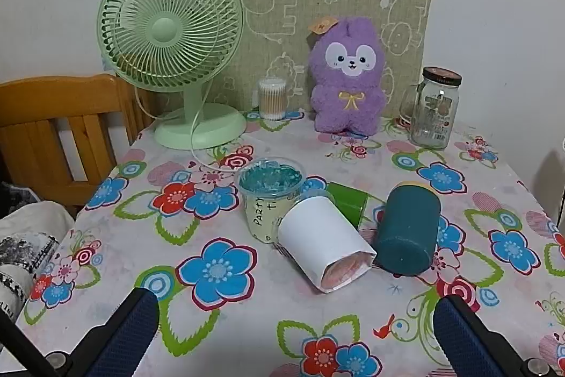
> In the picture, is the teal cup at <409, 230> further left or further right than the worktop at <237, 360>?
right
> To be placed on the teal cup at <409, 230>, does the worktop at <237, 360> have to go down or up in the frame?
up
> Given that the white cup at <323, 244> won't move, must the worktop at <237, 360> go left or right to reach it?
right
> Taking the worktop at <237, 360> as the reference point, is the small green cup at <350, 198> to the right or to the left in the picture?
right
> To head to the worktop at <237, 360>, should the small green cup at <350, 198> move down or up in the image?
down
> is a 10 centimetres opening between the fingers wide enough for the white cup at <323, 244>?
Yes
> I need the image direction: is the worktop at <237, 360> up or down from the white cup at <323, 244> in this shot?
down
